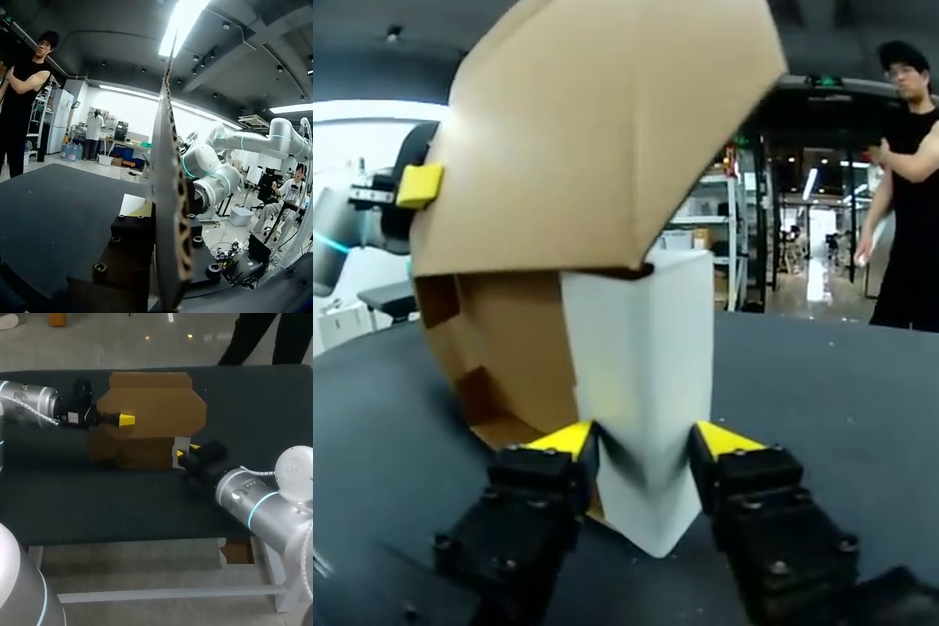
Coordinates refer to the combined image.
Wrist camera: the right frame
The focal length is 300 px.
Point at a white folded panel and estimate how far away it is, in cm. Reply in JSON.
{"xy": [645, 355], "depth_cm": 8.3}
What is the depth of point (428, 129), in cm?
18.7
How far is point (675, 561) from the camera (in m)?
0.107
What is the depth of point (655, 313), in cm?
8.3
